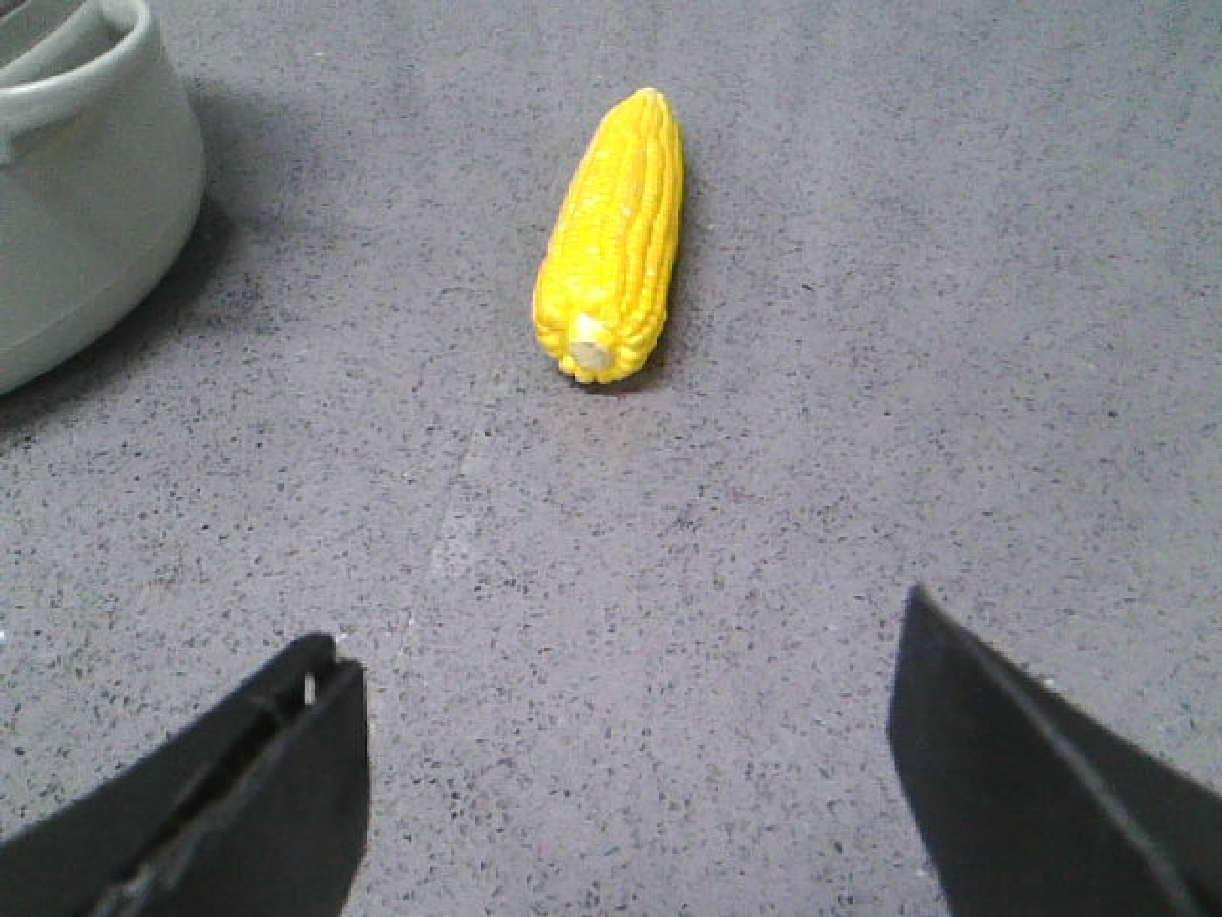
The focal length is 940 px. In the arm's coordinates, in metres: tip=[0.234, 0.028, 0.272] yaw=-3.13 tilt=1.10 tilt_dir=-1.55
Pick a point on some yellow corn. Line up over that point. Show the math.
Yellow corn: at (604, 272)
Where the gripper would land: below the picture
Error right in the picture ≈ -0.007 m
Error up in the picture ≈ 0.220 m
Picture right, in the arm's axes = (cos(yaw), sin(yaw)) = (cos(-3.13), sin(-3.13)) = (-1.000, -0.012)
Picture up, in the arm's axes = (-sin(yaw), cos(yaw)) = (0.012, -1.000)
Move = error right × picture right + error up × picture up = -0.007 × (-1.000, -0.012) + 0.220 × (0.012, -1.000) = (0.010, -0.220) m
Target = tip + move = (0.234, 0.028) + (0.010, -0.220) = (0.244, -0.192) m
Length of the move = √(0.010² + (-0.220)²) = 0.220 m
Already lined up (within 0.02 m)? 0.220 ≥ 0.02, so no
